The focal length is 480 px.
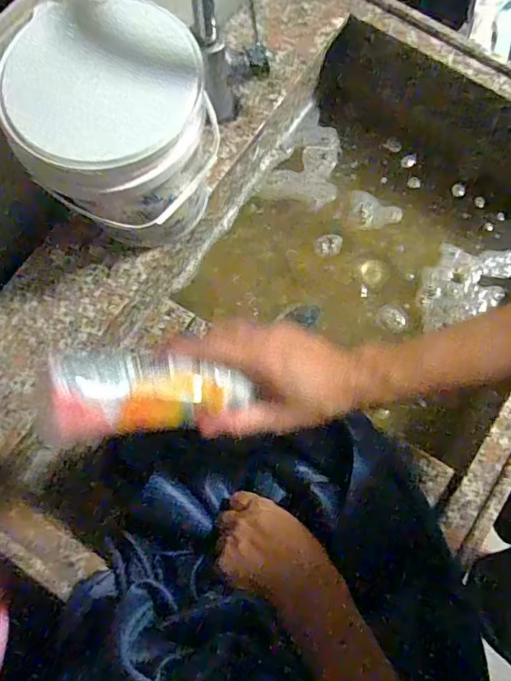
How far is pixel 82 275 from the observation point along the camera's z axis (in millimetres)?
584

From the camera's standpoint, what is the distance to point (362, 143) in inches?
28.97

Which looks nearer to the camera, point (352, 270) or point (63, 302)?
point (63, 302)

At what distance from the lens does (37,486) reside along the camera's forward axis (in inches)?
21.13

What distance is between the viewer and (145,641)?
42.2cm

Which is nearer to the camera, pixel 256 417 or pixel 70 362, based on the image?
pixel 256 417

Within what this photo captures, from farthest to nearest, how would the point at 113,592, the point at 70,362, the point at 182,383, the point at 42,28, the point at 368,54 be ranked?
the point at 368,54
the point at 70,362
the point at 113,592
the point at 42,28
the point at 182,383

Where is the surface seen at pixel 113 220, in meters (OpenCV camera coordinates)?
(-0.137, -0.118, 0.482)

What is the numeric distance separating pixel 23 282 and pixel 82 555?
31.6cm

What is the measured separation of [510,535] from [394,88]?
60.6 centimetres

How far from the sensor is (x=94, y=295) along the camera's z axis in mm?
580

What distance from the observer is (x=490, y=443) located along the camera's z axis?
522 millimetres

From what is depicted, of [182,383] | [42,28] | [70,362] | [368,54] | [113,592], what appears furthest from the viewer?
[368,54]

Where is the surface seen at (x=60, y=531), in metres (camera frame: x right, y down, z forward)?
(-0.205, 0.201, 0.525)

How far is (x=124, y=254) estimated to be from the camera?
1.921 feet

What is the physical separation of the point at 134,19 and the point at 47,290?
30.3 centimetres

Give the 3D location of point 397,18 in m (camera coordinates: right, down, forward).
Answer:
(0.195, -0.440, 0.646)

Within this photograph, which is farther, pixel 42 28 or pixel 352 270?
pixel 352 270

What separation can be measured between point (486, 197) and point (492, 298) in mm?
154

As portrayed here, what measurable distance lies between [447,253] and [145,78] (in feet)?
1.564

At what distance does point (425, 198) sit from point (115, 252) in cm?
46.0

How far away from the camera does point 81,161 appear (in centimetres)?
40.9

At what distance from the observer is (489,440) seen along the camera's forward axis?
1.716 feet
